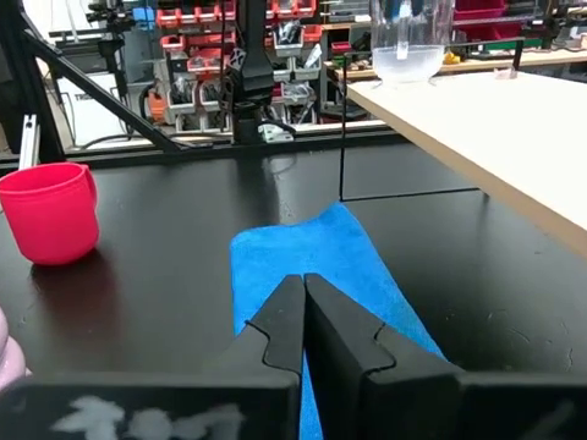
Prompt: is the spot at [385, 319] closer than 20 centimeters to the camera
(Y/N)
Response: N

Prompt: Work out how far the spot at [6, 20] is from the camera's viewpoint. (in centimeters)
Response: 57.3 centimeters.

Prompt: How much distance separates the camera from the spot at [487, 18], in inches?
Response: Estimated at 142.7 inches.

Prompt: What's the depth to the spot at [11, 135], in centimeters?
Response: 336.0 centimeters or so.

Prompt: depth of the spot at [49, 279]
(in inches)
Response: I'd say 15.1 inches.

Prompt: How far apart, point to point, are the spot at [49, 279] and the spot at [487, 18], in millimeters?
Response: Straight line: 4208 millimeters.

